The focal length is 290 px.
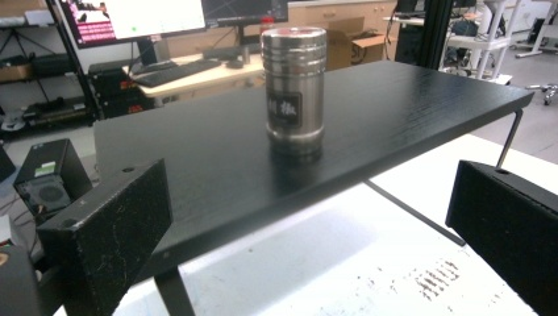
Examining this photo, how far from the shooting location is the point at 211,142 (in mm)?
227

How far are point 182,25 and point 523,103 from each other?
1509 millimetres

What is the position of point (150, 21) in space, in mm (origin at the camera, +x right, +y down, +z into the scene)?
(-623, -662, 1373)

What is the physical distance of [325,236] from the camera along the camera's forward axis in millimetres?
423

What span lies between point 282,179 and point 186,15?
153.3 cm

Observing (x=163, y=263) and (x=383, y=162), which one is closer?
(x=163, y=263)

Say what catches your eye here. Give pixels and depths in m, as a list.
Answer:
- steel canister [294,90]: 0.176 m

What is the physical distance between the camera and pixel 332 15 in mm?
2754

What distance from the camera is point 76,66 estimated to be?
2.279 meters

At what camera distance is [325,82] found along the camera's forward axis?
1.170ft

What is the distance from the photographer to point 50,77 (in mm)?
2228

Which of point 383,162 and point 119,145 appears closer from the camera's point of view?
point 383,162

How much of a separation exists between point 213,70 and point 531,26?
4.941 m

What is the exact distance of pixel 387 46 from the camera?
9.634ft

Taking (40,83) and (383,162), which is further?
(40,83)

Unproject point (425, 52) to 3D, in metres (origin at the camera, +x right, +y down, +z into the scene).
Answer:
(0.711, -0.519, 1.382)

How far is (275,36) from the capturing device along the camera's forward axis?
6.45 inches

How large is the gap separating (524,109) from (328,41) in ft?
5.866
